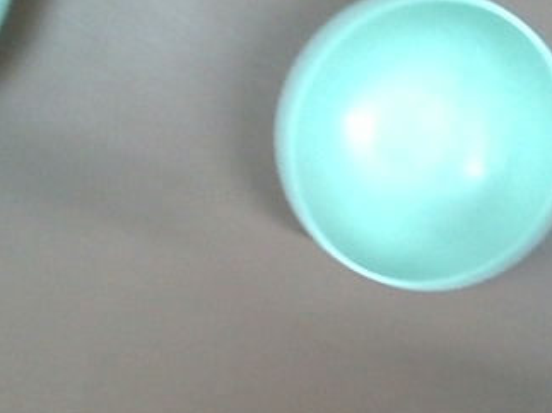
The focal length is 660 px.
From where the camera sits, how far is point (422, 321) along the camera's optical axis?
37.3 centimetres

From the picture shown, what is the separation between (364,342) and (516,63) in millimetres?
173

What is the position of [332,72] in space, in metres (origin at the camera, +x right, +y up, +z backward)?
(0.027, 0.063, -0.321)

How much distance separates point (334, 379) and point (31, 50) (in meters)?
0.239

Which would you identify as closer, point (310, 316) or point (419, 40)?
point (419, 40)

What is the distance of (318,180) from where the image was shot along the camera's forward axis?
1.078 feet

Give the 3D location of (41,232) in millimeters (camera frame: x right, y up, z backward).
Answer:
(-126, -15, -378)

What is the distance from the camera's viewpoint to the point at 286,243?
371mm

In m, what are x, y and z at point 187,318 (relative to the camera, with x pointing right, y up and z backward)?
(-0.050, -0.064, -0.380)

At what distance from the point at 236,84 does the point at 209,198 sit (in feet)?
0.204

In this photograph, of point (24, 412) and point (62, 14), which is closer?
point (62, 14)

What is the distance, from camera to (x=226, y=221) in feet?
1.215

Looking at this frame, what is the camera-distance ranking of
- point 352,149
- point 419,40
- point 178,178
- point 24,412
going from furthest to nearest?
point 24,412, point 178,178, point 352,149, point 419,40

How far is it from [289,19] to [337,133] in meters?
0.064

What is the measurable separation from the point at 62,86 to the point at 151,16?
0.059 m

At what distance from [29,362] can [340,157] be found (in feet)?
0.702

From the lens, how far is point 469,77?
0.332 metres

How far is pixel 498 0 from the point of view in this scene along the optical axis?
34.2cm

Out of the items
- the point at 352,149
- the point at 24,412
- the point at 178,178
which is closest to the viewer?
the point at 352,149

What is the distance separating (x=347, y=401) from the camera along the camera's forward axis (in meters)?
0.383

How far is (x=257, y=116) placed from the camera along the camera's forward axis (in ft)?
1.182

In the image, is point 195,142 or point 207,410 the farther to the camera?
point 207,410

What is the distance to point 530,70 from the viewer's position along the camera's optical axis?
0.303 meters
